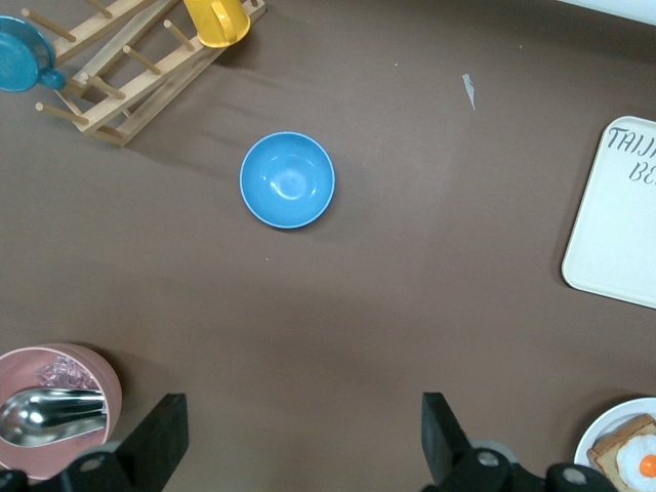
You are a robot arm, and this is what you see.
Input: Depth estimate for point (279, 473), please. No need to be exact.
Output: 26 inches
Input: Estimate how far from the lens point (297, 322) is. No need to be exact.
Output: 25 inches
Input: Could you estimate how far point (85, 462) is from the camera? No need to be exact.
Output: 4 inches
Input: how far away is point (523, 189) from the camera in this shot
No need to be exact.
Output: 23 inches
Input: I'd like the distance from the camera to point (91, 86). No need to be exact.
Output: 24 inches
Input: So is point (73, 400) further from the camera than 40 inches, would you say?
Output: nope
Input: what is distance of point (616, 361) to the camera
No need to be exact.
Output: 24 inches
